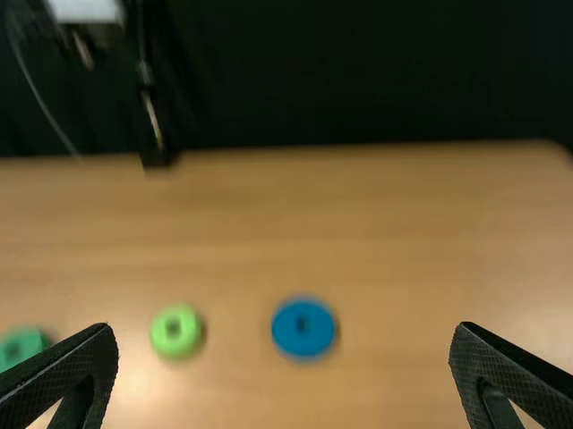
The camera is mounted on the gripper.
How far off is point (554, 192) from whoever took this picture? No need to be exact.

Roughly 54 centimetres from the viewpoint.

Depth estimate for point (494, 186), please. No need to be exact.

Approximately 55 centimetres.

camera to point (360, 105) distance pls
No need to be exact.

Looks like 68 centimetres.

